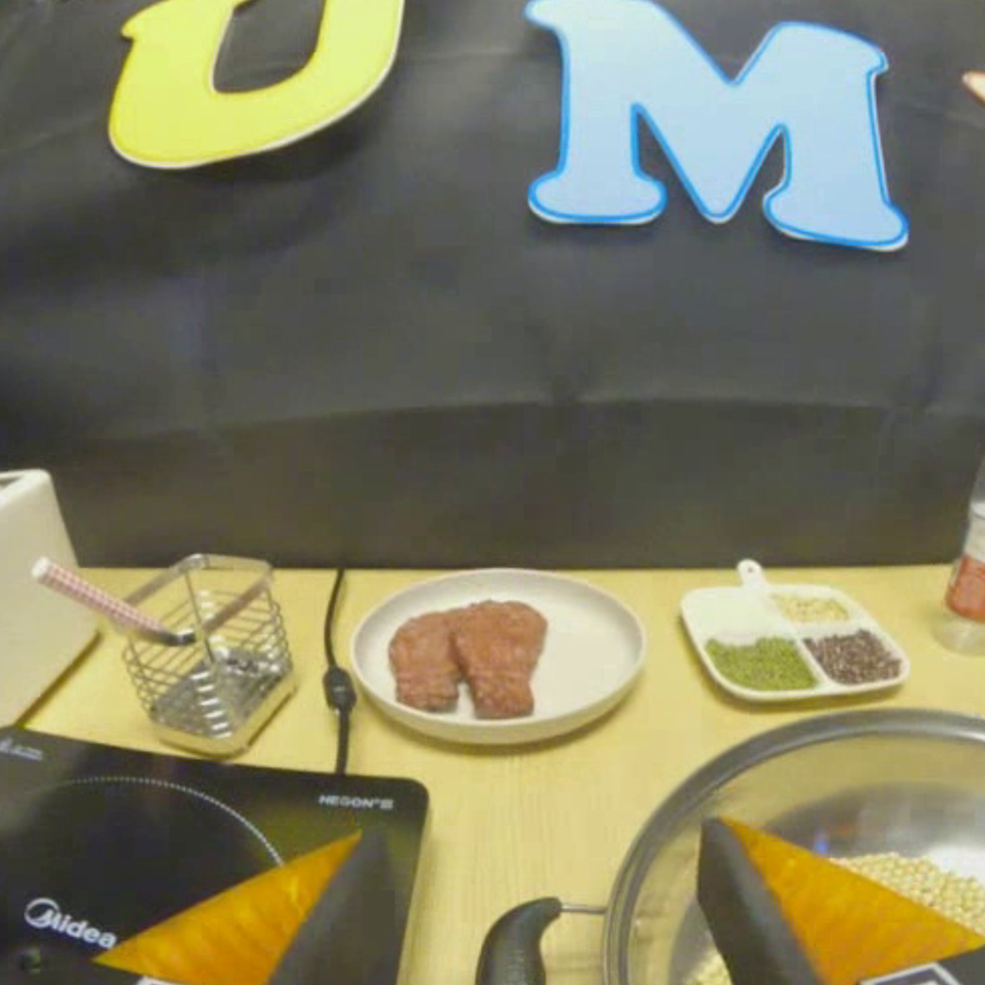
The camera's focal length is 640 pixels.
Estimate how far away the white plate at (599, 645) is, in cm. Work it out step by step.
Physical size ≈ 21.8 cm
Edge pixels: (349, 656), (643, 656)
Apparent size = 643 - 349 = 294 px
Distance from the camera = focal length * physical size / apparent size = 640 * 21.8 / 294 = 47.5 cm
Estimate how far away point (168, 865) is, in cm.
22.4
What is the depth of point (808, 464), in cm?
58.5
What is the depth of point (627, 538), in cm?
62.1
